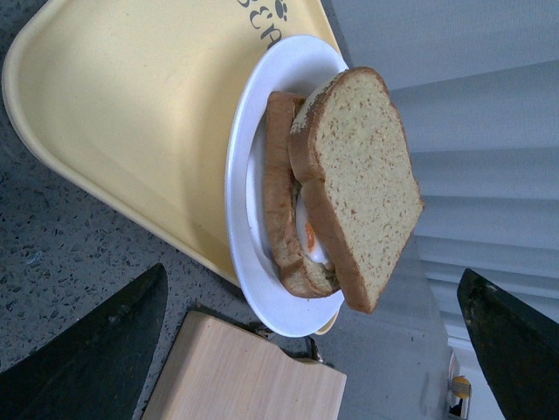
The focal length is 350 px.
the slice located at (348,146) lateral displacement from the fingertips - 0.029 metres to the right
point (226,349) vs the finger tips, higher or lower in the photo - lower
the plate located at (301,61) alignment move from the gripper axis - 0.004 metres to the right, 0.041 metres up
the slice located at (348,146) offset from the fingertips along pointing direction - 0.111 metres
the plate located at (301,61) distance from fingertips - 0.160 metres
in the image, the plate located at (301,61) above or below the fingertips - above
